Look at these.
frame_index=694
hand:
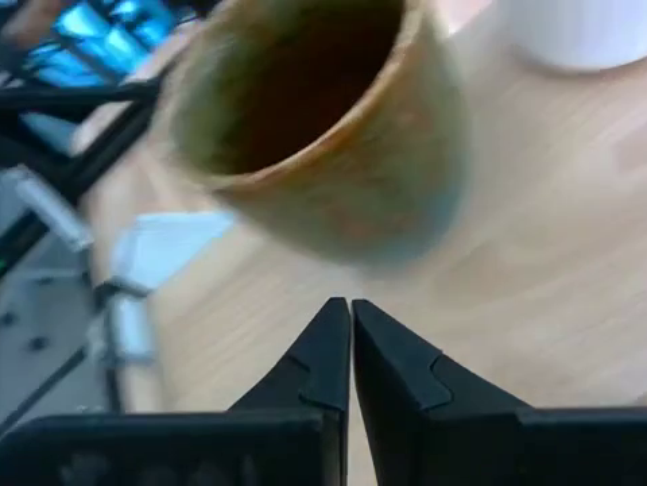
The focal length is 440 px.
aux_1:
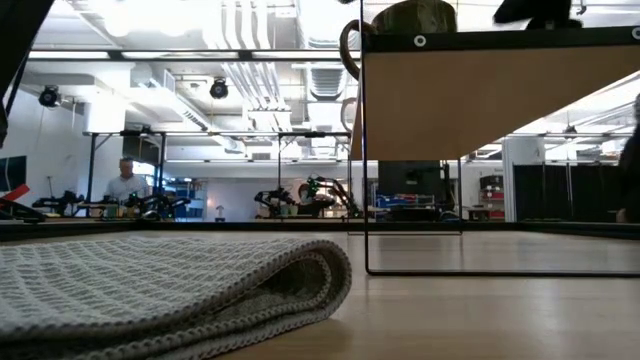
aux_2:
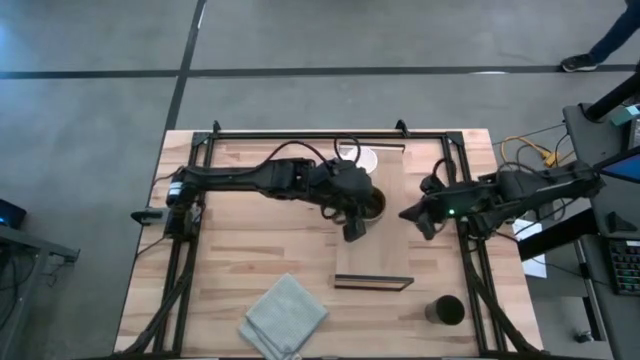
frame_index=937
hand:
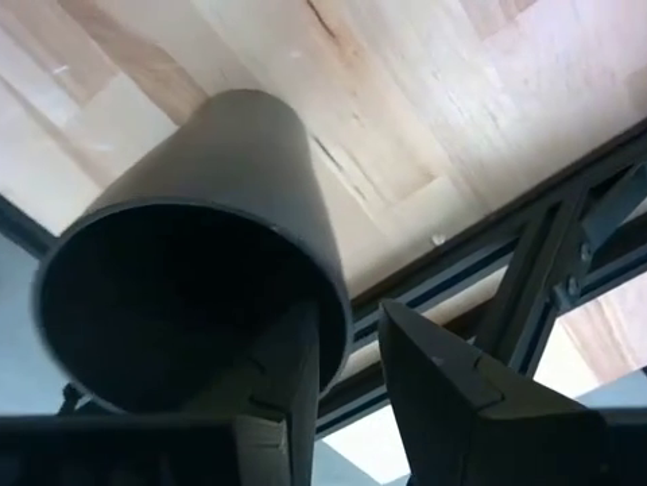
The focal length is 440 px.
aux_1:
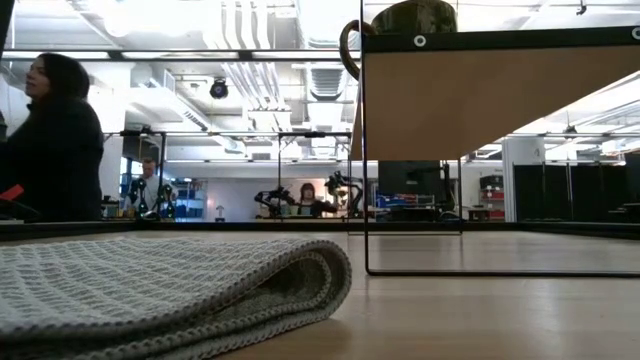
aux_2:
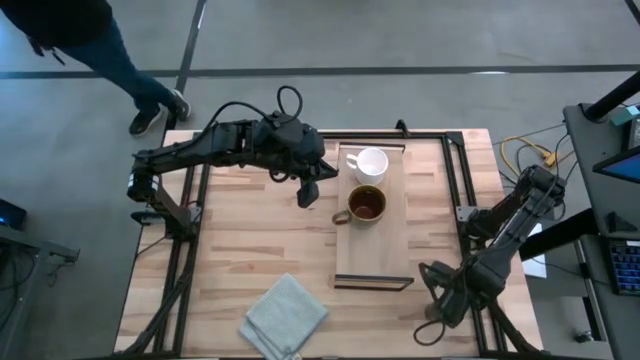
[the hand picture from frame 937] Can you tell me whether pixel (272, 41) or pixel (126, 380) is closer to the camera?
pixel (126, 380)
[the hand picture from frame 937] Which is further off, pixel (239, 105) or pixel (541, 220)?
pixel (541, 220)
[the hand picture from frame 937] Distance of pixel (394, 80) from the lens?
8.2 in
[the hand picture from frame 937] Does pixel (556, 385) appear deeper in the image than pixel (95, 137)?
yes
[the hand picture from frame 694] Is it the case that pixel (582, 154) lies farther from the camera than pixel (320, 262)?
no
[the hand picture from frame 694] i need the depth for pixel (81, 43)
61.9 in
